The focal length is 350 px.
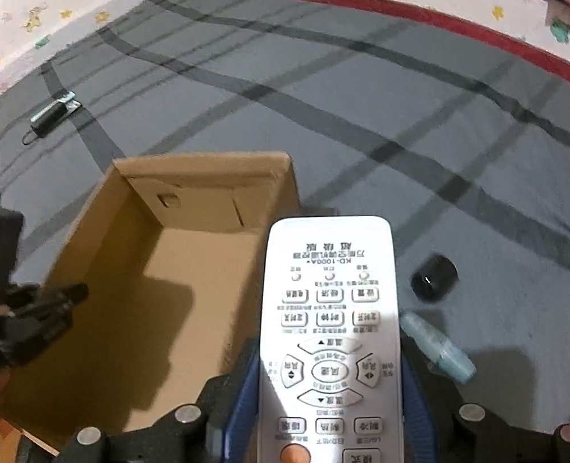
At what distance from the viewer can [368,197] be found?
43.4 cm

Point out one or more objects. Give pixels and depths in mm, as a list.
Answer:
- turquoise bottle (442, 354): 271 mm
- cardboard box (201, 204): 388 mm
- remote control (331, 391): 101 mm

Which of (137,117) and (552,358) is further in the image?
(137,117)

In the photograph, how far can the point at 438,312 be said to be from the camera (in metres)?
0.32

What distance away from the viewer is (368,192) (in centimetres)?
43.9

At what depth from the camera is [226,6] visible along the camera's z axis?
1.17m

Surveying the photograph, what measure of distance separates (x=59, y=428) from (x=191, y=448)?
0.33 m

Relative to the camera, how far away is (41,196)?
22.35 inches

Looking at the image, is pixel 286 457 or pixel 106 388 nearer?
pixel 286 457

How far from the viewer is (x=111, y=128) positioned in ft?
2.24

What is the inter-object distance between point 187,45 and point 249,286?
992 mm

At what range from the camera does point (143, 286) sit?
1.291ft

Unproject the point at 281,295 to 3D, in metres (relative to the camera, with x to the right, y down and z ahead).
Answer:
(-0.001, 0.022, 0.121)

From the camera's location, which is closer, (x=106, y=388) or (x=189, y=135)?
(x=106, y=388)

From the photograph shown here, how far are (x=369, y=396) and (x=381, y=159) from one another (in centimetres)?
42.4

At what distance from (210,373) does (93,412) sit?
15.0 cm

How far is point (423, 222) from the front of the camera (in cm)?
39.5

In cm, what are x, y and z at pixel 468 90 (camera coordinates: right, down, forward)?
(34.6, -28.3, 57.0)
